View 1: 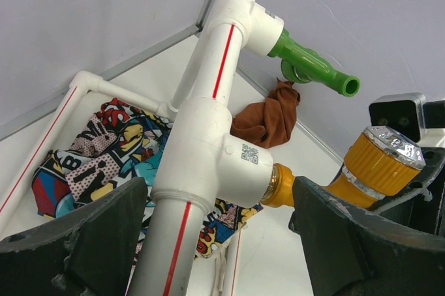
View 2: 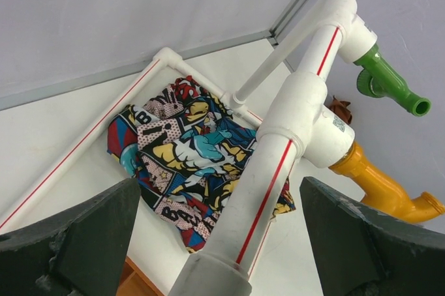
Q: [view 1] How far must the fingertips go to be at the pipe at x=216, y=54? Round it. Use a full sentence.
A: The Euclidean distance from the gripper fingertips to the pipe at x=216, y=54 is 0.10 metres.
